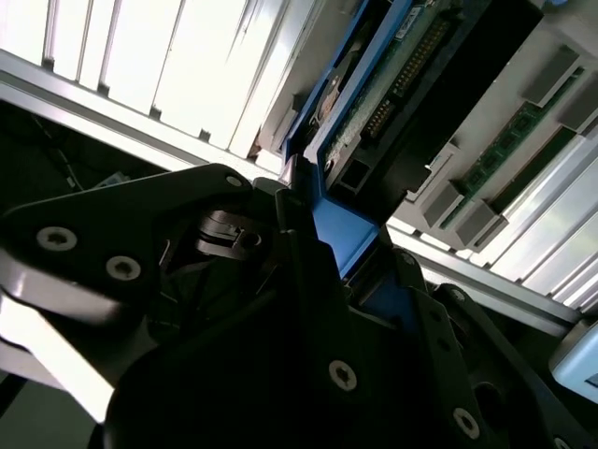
The surface at (269, 172) vs the blue bracket seen at (340, 224), which is nearer the lens? Answer: blue bracket seen at (340, 224)
What's the distance from my viewpoint to the surface at (192, 144) (millimeters)? Just the number. Answer: 292
how far away is the blue bracket seen at (340, 224) from the surface at (492, 383)
Use millimeters. Just the number. Answer: 62
Distance of the disk seen at (392, 84) from the lens (millimeters)? Just the number. Answer: 116
What is the distance between the camera and the surface at (492, 383) (millimeters)? Just the number. Answer: 96
Need the closer of the surface at (517, 272) and the surface at (47, 105) to the camera. Answer: surface at (47, 105)
Which one is closer to the lens, the surface at (594, 182) or the surface at (304, 24), in this image? Answer: surface at (304, 24)
